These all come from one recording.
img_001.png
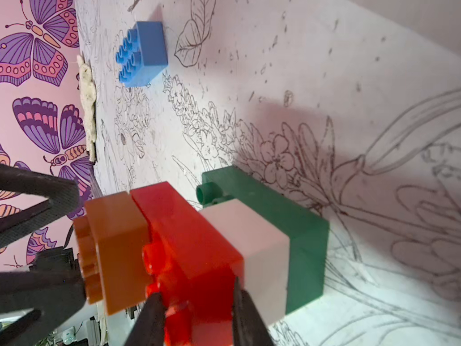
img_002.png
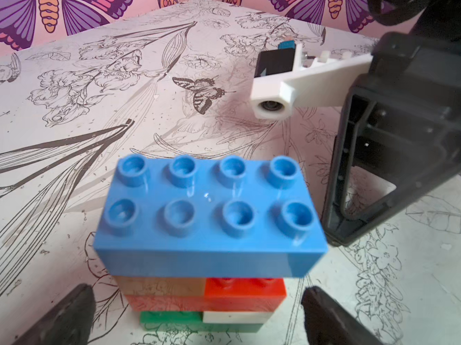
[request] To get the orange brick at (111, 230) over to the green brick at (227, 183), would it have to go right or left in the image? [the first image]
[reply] right
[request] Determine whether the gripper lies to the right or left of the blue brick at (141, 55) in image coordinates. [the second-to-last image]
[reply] right
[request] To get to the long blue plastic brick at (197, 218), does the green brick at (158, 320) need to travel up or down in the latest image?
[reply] up
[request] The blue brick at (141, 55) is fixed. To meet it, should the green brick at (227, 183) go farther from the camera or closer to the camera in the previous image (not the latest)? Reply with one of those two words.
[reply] farther
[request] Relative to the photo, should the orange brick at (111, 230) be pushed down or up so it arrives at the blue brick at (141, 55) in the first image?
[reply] up
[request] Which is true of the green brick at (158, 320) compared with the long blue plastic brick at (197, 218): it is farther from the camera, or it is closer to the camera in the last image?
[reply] farther
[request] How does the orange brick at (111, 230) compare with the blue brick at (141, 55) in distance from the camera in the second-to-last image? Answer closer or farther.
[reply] closer
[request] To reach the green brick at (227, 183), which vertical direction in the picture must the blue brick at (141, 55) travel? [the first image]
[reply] down
